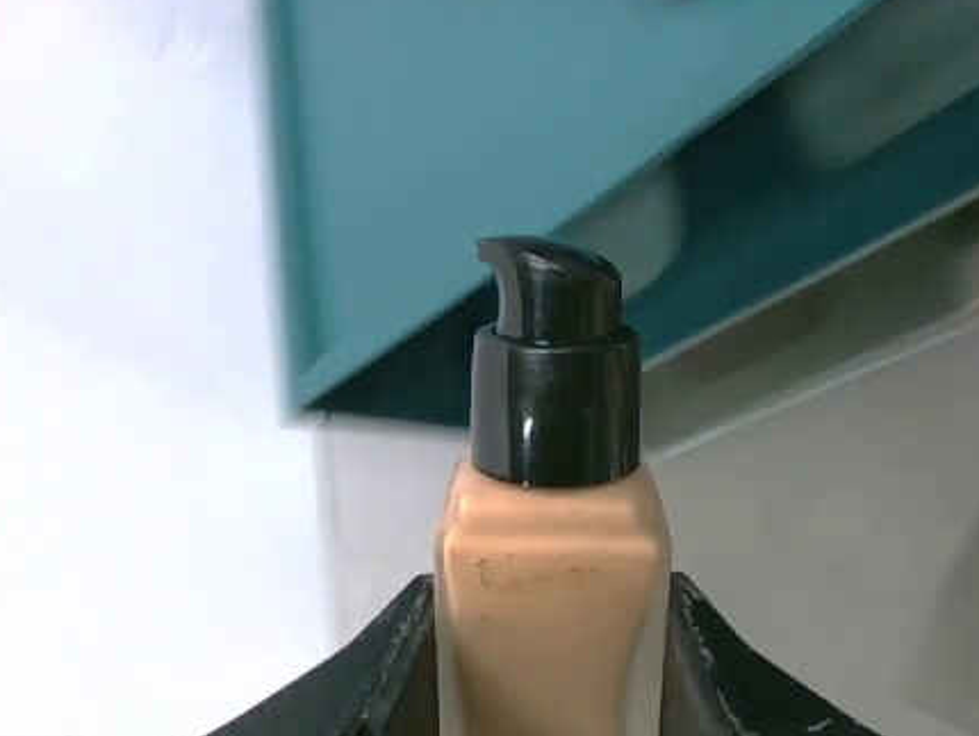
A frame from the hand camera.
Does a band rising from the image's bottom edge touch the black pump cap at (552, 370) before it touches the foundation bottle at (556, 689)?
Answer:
no
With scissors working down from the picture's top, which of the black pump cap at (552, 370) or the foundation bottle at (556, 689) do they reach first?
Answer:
the black pump cap
